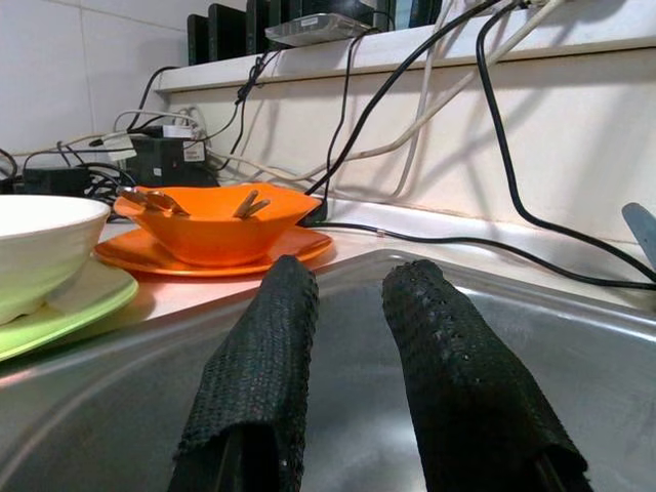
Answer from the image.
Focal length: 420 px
[request] How much extra depth does the spot at pixel (444,166) have over the spot at pixel (486,53)? No need to be exact. Reply in plain English.
[reply] From the camera, the spot at pixel (444,166) is more distant than the spot at pixel (486,53) by 3 in.
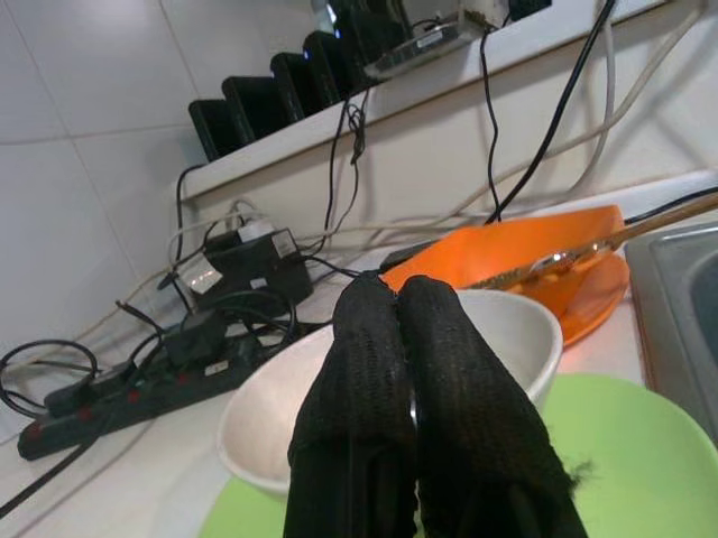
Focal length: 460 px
[request] How much extra depth does the spot at pixel (573,209) have over the spot at pixel (680,491)? No need to be exact. Reply in plain English.
[reply] From the camera, the spot at pixel (573,209) is more distant than the spot at pixel (680,491) by 14 in.
